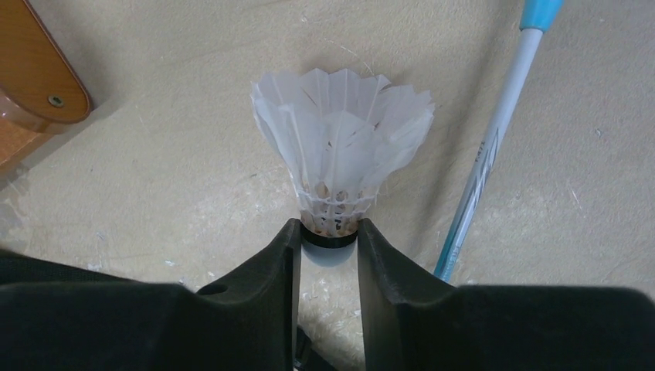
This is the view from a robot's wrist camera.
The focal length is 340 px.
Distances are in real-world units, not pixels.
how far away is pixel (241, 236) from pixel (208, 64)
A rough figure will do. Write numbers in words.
Nine centimetres.

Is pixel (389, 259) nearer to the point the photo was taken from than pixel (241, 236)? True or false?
True.

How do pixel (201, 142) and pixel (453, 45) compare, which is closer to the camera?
Pixel (453, 45).

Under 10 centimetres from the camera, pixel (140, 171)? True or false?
False.

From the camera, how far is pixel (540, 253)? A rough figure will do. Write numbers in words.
Sixteen centimetres.

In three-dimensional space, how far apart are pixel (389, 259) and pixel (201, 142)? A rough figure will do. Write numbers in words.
Twelve centimetres.

